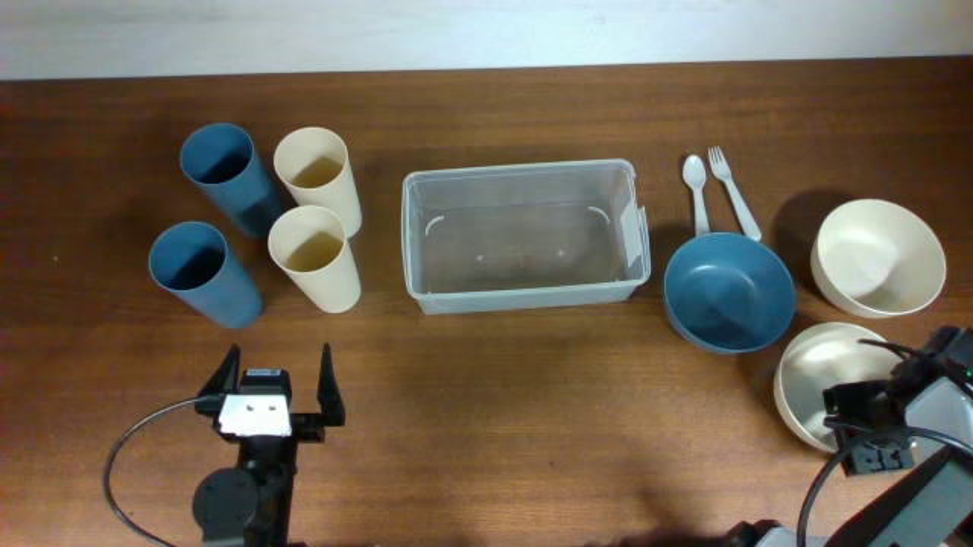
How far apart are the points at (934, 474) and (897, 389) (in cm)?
24.4
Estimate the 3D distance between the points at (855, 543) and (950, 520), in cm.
5.9
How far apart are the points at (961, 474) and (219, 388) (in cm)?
63.6
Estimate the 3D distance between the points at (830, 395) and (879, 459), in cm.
8.7
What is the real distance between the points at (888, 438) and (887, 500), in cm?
28.7
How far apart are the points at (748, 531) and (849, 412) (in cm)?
19.8
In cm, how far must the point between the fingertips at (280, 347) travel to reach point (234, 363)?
5.1
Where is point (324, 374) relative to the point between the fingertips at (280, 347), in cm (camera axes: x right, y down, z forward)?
5.7, 2.5, -3.7
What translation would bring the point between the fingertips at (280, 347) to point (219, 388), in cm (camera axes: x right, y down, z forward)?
-4.7, 3.7, -5.3
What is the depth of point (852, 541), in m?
0.470
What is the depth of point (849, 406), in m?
0.796
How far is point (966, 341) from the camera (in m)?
0.691
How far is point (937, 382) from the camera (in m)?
0.614
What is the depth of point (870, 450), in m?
0.777
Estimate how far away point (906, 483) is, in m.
0.466
